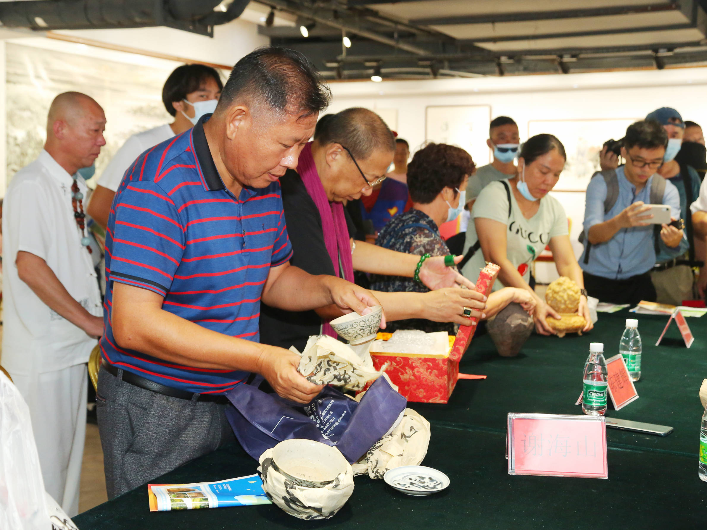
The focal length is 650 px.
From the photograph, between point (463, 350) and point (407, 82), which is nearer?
point (463, 350)

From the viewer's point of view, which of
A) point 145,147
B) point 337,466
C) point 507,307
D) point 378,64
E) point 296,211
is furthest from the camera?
point 378,64

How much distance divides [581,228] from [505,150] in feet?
14.6

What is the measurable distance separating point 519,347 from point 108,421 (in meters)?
1.63

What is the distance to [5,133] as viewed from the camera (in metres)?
6.10

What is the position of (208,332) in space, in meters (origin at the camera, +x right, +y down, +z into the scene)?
(-0.31, 0.14, 1.38)

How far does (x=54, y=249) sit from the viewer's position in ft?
8.39

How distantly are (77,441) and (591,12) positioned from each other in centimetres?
524

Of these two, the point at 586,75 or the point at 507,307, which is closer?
the point at 507,307

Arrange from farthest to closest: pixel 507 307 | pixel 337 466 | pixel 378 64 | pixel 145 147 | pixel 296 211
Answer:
1. pixel 378 64
2. pixel 145 147
3. pixel 507 307
4. pixel 296 211
5. pixel 337 466

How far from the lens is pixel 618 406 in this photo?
6.43 ft

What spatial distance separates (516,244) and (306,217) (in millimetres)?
1704

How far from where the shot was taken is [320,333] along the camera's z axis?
2.13 m

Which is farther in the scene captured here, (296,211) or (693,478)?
(296,211)

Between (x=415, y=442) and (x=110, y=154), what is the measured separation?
6.59 metres

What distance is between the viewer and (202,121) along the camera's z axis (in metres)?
1.55

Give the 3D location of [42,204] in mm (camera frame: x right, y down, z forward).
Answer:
(-1200, -232, 2502)

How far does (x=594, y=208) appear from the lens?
13.1ft

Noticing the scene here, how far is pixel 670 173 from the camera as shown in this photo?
489 cm

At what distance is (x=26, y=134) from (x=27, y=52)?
0.77 meters

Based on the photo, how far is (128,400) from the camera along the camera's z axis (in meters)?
1.59

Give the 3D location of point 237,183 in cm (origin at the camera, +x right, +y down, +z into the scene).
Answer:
(-28, -20, 156)

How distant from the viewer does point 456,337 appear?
2064mm
